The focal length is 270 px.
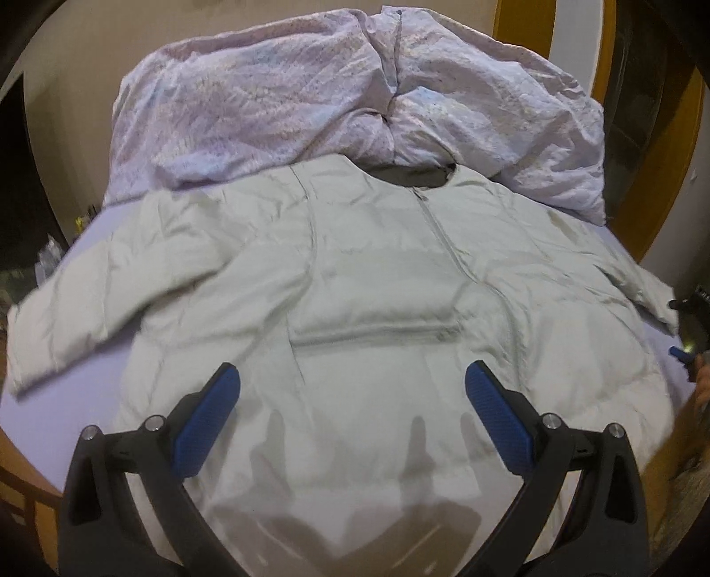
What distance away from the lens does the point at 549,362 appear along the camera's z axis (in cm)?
16.9

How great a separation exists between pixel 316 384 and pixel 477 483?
11.2 centimetres

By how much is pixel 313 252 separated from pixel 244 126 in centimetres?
29.1

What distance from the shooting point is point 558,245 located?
0.311 metres

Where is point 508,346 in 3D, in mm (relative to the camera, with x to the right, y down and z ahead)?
(115, 42, 176)

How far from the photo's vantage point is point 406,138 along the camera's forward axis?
1.348 ft

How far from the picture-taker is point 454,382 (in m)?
0.157

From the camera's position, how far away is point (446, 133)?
1.304ft

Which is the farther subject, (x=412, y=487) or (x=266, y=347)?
(x=266, y=347)

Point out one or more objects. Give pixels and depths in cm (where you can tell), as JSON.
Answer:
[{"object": "pale grey-white padded jacket", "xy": [377, 284], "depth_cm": 20.2}, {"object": "lavender bed sheet", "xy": [40, 400]}, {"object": "crumpled lilac duvet", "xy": [346, 102], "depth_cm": 37.2}, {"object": "horizontal pocket zip", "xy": [377, 334], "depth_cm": 17.5}]

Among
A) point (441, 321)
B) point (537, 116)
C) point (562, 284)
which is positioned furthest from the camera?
point (537, 116)

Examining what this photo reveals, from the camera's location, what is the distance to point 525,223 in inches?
13.80

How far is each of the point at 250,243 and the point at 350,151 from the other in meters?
0.258

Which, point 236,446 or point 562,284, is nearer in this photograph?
point 236,446

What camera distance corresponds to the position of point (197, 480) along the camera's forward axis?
0.105 meters

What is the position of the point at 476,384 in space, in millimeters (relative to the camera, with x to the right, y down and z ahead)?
(50, 39, 99)

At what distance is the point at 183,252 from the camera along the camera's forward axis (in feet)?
0.698

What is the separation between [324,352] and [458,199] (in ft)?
1.064
